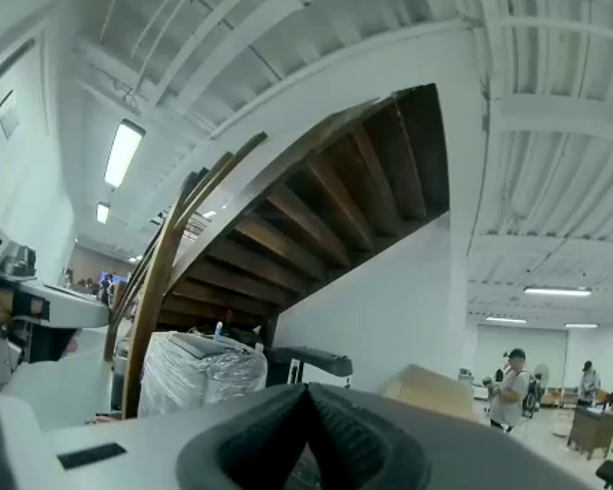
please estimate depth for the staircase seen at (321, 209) 1.42 m.
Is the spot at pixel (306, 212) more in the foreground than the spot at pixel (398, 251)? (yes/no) Yes.
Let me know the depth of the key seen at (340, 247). Not found.
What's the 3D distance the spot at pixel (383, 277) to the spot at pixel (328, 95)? 1.45 m.
